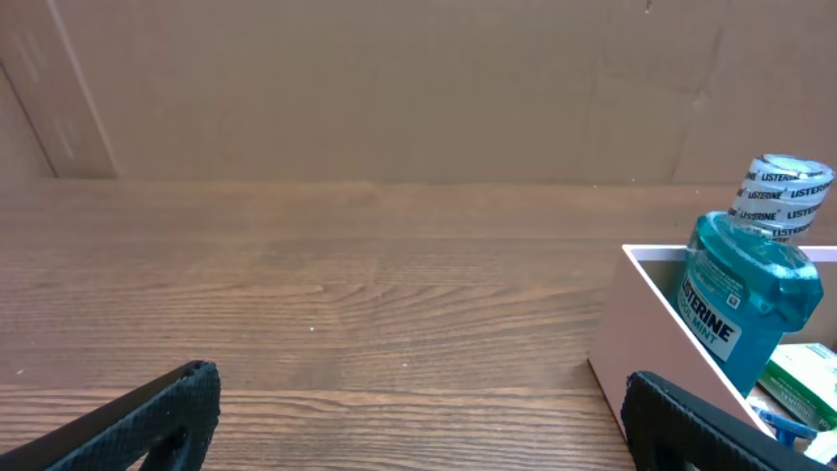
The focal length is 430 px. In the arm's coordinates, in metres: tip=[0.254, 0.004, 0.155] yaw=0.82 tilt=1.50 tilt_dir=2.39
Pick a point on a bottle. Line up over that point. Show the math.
Bottle: pixel (748, 289)
Where the gripper would land: below the image
Error right in the image ~ 0.164 m
Error up in the image ~ 0.103 m
Image right, in the arm's axes = (cos(yaw), sin(yaw)) = (cos(0.82), sin(0.82)) = (0.682, 0.731)
Image up, in the arm's axes = (-sin(yaw), cos(yaw)) = (-0.731, 0.682)
Move = error right * image right + error up * image up = 0.164 * (0.682, 0.731) + 0.103 * (-0.731, 0.682) = (0.037, 0.190) m
Goal = tip + move = (0.254, 0.004) + (0.037, 0.190) = (0.291, 0.194) m
Distance to move = sqrt(0.037**2 + 0.190**2) = 0.194 m
Lined up already (within 0.02 m)? 0.194 >= 0.02, so no
